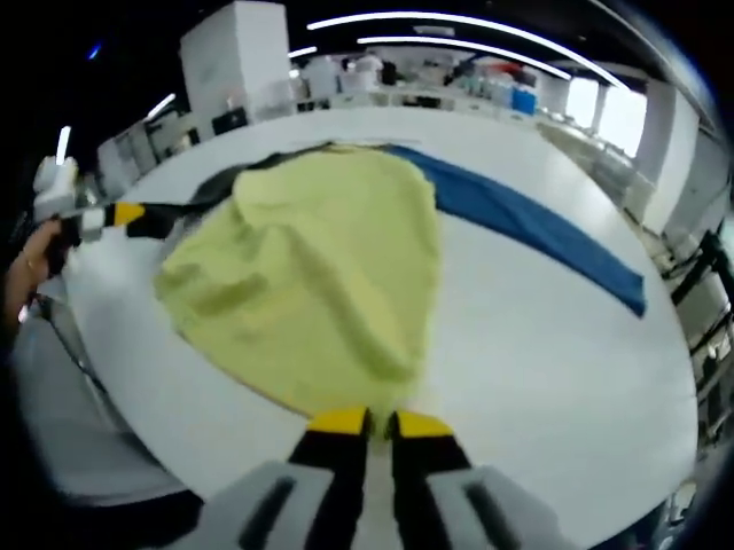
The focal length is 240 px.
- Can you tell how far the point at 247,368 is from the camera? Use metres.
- 0.132 m.
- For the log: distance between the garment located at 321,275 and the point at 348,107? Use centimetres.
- 245.1 cm.
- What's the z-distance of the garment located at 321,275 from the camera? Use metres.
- 0.166 m.
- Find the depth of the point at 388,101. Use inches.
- 88.6 in.
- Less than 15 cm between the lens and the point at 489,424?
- Yes.
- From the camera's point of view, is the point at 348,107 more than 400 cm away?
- No.
